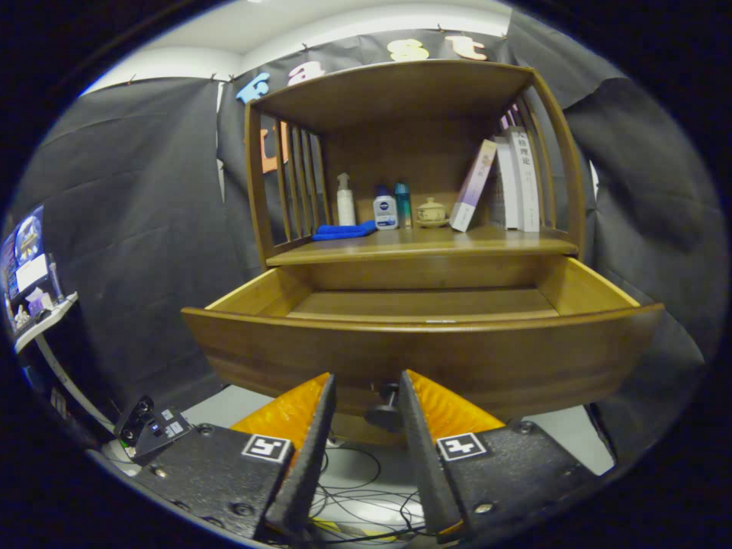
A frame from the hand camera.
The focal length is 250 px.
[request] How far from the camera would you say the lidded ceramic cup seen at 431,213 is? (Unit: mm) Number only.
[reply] 568
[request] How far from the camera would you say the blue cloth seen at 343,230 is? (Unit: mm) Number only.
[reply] 578
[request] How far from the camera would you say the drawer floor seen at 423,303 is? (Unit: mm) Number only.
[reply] 418
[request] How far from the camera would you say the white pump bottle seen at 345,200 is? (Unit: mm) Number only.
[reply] 642
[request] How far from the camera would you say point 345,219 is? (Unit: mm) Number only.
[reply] 652
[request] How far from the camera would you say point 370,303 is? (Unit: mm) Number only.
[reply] 453
